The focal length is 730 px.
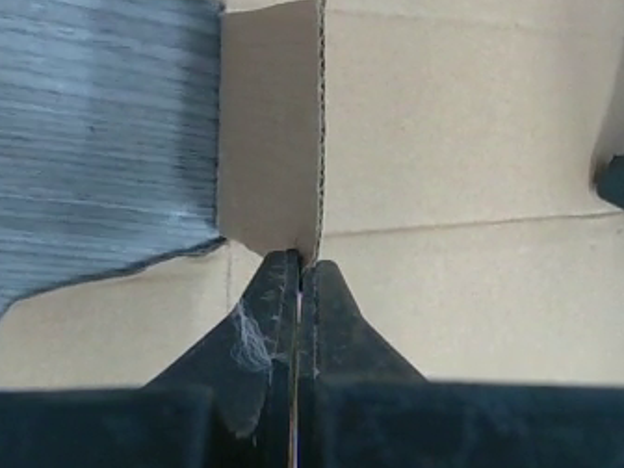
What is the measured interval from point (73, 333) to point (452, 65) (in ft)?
0.424

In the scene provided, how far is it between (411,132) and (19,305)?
11.6 cm

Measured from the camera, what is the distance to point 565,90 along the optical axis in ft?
0.782

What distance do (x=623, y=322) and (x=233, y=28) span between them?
0.194 metres

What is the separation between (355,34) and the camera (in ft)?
0.640

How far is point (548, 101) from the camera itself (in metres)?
0.236

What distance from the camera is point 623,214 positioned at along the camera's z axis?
26.7cm

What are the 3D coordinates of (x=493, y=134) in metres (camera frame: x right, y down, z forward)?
(0.057, -0.031, 0.227)

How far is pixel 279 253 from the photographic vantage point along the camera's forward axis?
145 millimetres

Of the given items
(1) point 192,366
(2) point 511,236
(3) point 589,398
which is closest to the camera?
(3) point 589,398

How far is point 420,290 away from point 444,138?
4.8 cm

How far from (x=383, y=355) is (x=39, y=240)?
10.4 centimetres

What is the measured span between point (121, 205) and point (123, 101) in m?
0.025

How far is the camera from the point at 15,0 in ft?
0.499

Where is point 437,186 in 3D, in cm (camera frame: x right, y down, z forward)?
(3.8, -1.5, 22.1)

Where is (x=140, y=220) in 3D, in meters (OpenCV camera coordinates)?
(-0.042, -0.004, 0.178)

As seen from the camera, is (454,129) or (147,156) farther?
(454,129)

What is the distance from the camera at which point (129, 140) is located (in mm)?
172

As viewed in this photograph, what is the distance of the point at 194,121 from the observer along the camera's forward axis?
0.586 feet

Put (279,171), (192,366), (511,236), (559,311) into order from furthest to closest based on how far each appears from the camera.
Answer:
(559,311) → (511,236) → (279,171) → (192,366)

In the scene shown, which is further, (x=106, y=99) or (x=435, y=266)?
(x=435, y=266)

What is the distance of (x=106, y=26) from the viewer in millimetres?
163

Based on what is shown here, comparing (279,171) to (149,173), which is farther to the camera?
(149,173)
